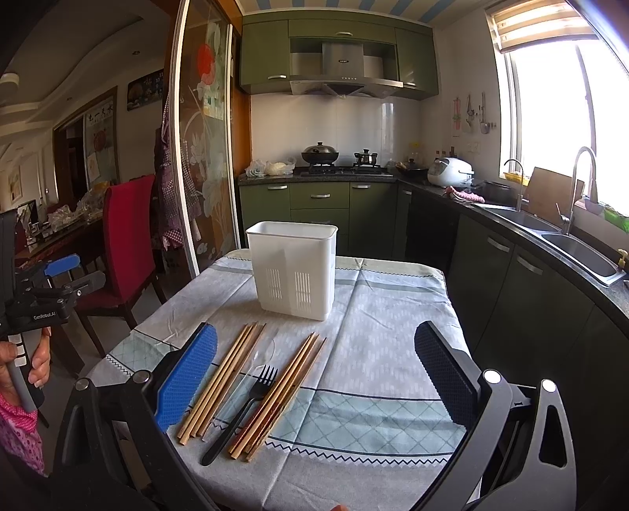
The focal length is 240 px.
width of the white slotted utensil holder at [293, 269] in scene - 14.2 cm
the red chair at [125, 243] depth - 92.6 cm
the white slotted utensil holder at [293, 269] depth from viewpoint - 38.7 cm
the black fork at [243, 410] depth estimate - 25.5 cm
